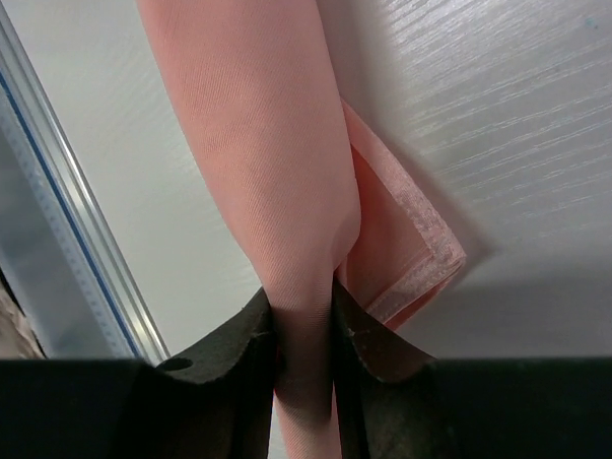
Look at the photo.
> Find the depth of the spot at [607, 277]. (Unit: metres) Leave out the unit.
0.089
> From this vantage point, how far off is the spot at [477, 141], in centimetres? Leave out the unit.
9.8
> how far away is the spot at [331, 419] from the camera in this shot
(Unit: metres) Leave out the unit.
0.122
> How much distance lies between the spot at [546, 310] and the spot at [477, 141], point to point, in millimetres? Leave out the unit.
47
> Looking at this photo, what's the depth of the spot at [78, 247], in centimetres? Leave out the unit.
34.6
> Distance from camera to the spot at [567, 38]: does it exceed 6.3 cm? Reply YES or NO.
YES.
